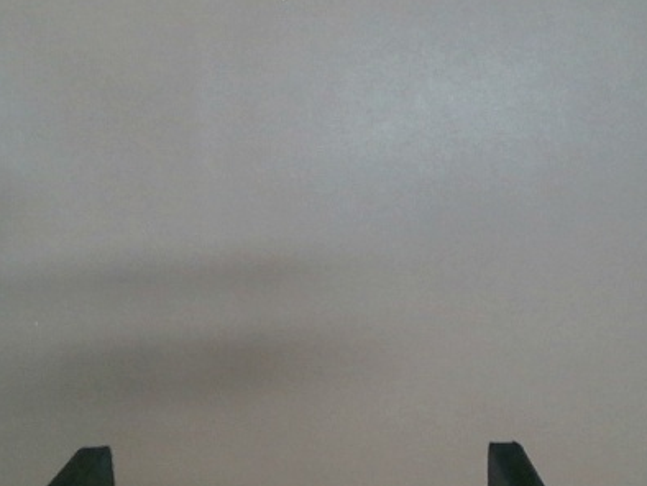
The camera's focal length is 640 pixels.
What's the as-the-crow-flies distance from pixel (224, 145) to pixel (227, 56) in cm? Answer in JSON.
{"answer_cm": 7.9}

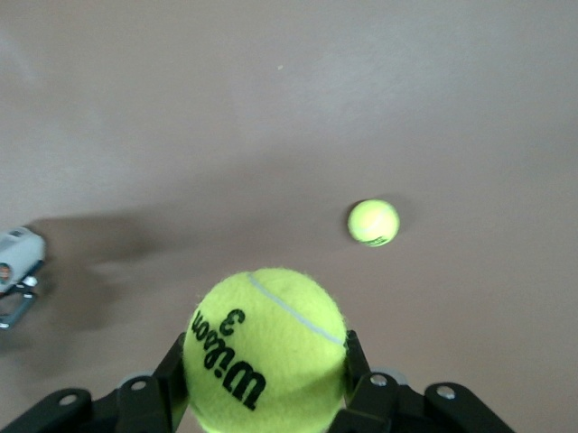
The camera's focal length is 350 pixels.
What's the as-the-crow-flies distance from pixel (159, 114) to pixel (363, 42) in cm? Answer in JSON.
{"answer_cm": 30.9}

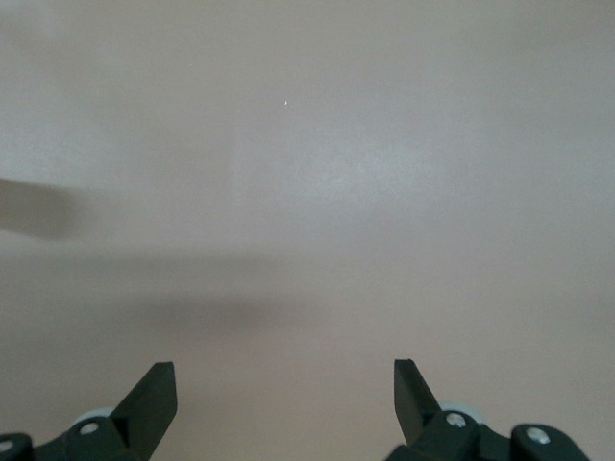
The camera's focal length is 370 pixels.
What's the as-the-crow-flies distance from pixel (214, 54) to pixel (190, 195) in cm? Answer in JSON.
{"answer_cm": 21.7}

